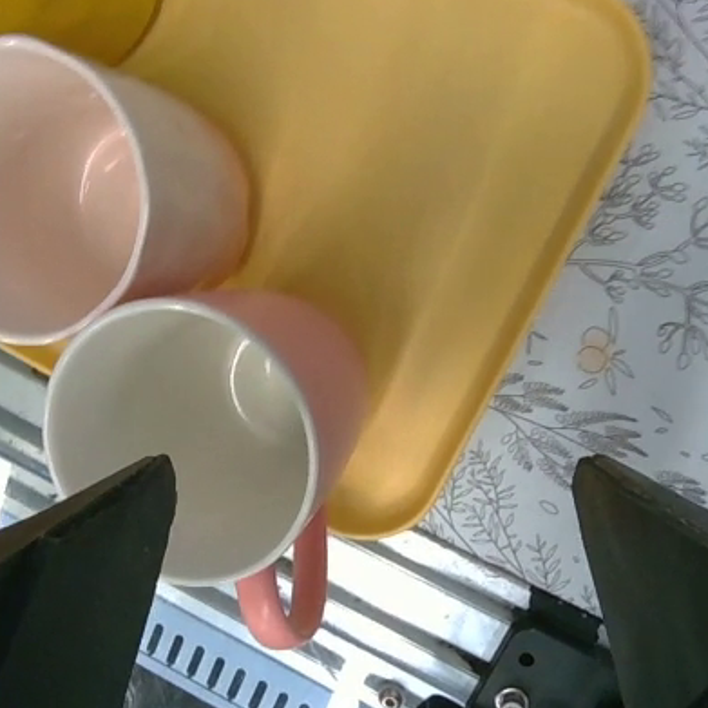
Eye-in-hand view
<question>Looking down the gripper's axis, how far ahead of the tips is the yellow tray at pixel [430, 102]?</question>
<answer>About 162 mm.</answer>
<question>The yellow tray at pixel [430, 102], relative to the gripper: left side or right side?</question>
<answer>Right.</answer>
